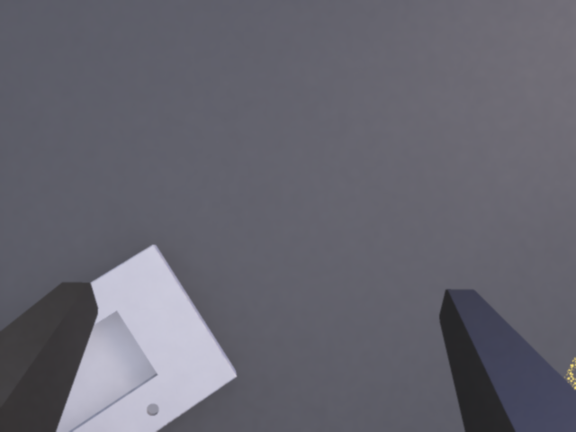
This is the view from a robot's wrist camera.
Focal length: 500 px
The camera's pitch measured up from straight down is 10°.
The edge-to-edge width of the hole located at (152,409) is 0.2 inches.
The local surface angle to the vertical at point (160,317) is 90°.
